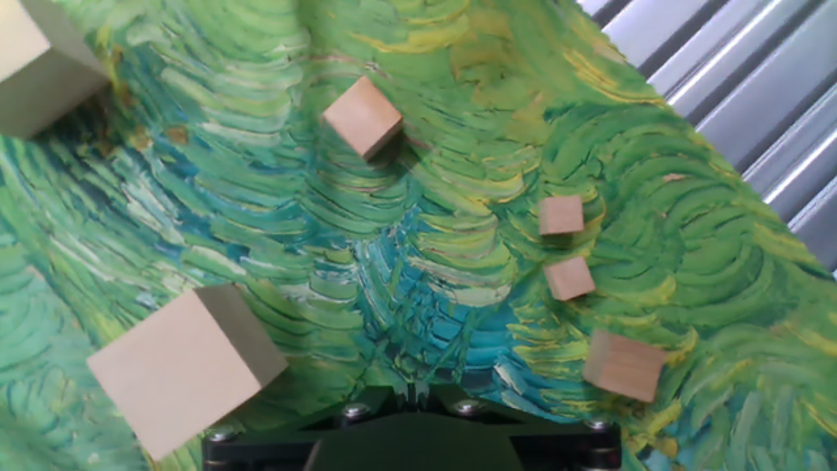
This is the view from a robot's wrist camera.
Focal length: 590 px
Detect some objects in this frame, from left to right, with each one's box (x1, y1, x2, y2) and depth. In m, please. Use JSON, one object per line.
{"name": "wooden cube", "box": [0, 0, 109, 139], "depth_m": 0.291}
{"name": "wooden cube", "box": [88, 285, 288, 459], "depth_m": 0.277}
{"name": "wooden cube", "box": [323, 77, 403, 160], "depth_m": 0.310}
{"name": "wooden cube", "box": [539, 195, 585, 236], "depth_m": 0.320}
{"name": "wooden cube", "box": [544, 256, 595, 301], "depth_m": 0.320}
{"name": "wooden cube", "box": [583, 330, 667, 403], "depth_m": 0.310}

